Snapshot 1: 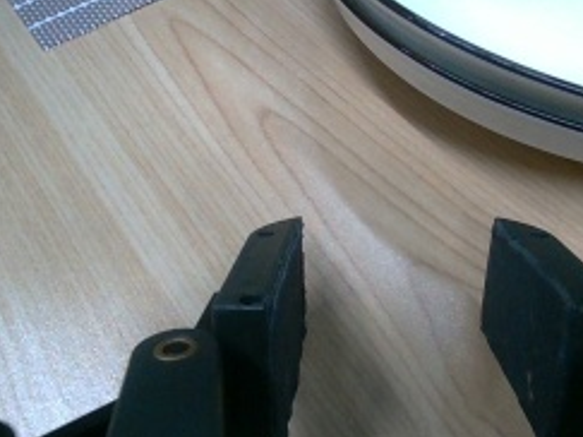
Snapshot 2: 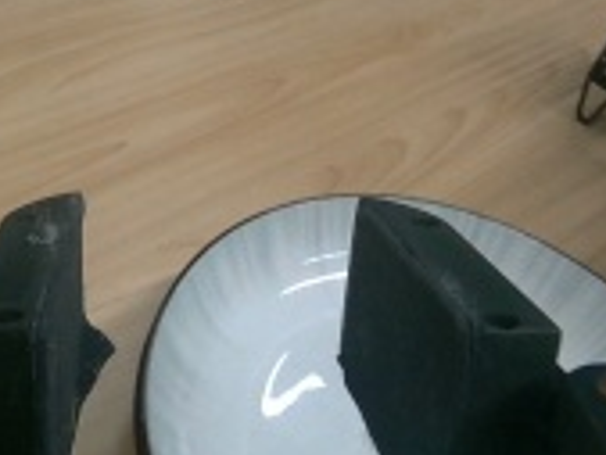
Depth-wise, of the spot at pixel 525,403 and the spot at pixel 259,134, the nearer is the spot at pixel 525,403.
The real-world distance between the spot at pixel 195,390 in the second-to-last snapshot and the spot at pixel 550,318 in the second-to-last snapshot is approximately 5 cm.
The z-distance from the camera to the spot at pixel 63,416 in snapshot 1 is 10 cm.
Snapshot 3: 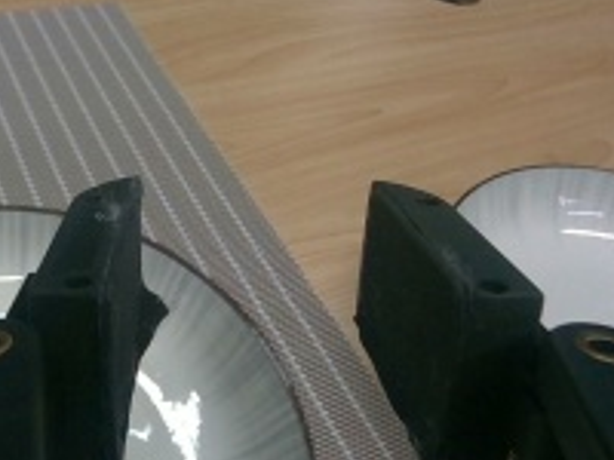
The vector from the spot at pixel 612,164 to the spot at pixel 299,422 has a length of 27 cm.
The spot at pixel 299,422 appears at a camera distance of 19 cm.
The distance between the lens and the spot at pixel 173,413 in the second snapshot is 22 cm.
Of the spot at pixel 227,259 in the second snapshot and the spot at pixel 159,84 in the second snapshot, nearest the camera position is the spot at pixel 227,259 in the second snapshot.
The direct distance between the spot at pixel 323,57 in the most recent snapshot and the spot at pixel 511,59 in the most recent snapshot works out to 13 cm.
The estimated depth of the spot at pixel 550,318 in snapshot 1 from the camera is 7 cm.
